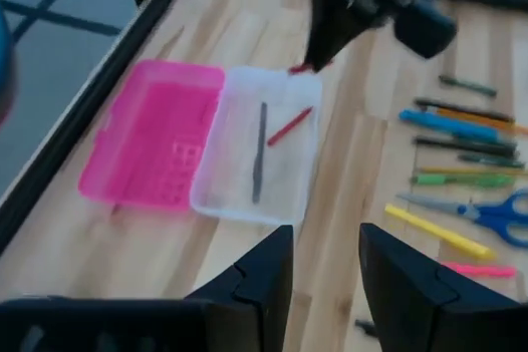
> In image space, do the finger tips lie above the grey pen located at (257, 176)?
No.
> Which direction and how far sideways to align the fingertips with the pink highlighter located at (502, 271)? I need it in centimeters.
Right: 22.3 centimeters.
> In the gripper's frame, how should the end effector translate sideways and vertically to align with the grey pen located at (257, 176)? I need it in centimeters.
Left: 6.4 centimeters / down: 7.8 centimeters.
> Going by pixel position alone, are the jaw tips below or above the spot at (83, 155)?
Below.
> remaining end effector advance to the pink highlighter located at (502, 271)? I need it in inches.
About 8.5 inches.
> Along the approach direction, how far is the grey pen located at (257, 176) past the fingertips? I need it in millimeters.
About 300 millimeters.
